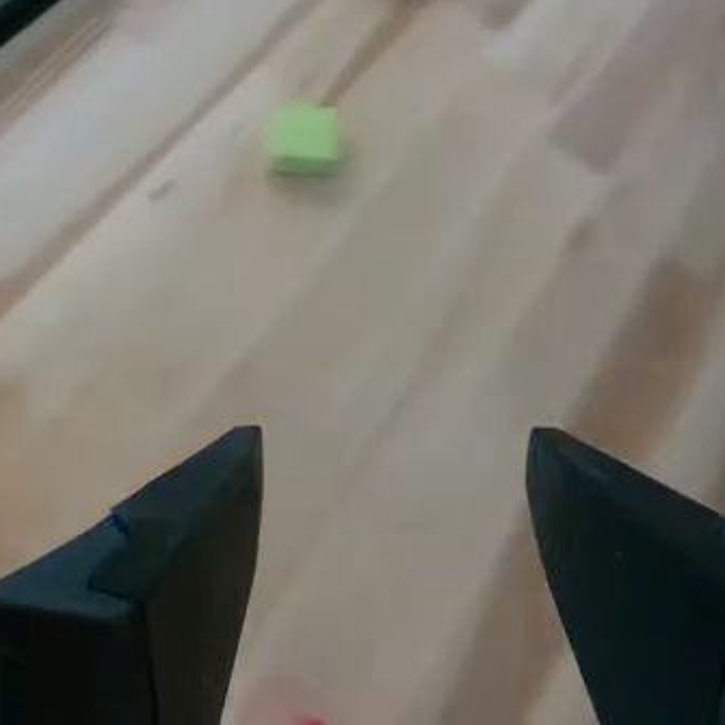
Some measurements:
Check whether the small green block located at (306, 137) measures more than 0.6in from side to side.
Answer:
Yes
